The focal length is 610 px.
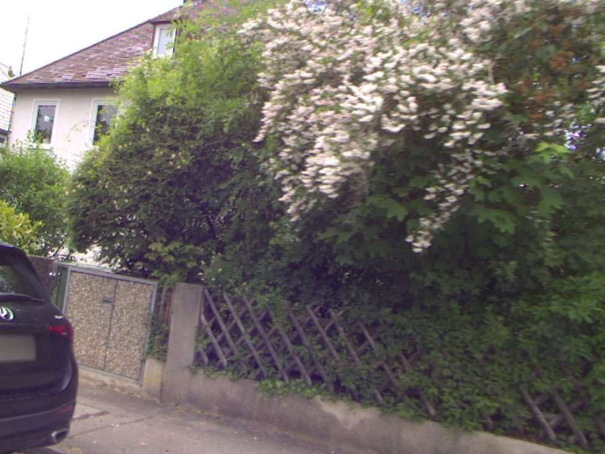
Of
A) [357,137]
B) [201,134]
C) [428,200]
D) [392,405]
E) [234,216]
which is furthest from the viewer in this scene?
[234,216]

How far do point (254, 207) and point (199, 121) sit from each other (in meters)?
1.02

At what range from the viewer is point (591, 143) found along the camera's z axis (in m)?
5.00

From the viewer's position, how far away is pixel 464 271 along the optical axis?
526 centimetres

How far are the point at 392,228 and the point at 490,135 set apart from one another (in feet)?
3.71

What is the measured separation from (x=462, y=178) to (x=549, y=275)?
3.49 ft

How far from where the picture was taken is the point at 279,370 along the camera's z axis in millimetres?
6262

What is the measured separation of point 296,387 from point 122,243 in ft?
8.09

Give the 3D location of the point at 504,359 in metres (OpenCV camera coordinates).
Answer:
(1.55, 1.00, 5.06)

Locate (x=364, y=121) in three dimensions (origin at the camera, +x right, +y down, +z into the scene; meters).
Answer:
(0.35, -0.59, 3.80)

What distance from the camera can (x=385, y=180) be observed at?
4.59 m

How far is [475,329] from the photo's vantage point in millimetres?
5218

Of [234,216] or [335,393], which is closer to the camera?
[335,393]

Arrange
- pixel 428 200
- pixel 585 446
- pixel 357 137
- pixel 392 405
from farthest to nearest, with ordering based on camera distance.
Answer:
pixel 392 405
pixel 585 446
pixel 428 200
pixel 357 137

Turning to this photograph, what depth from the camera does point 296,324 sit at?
18.8 feet

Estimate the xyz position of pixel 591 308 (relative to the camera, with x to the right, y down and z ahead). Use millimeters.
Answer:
(1923, 540, 4515)

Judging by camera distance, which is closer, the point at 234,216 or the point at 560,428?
the point at 560,428

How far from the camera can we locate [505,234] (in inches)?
189

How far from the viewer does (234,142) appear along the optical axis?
5.95 meters

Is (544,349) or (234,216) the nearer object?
(544,349)

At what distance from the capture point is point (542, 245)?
4.85 m

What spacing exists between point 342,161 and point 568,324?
2425mm

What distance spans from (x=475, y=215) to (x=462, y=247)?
589mm
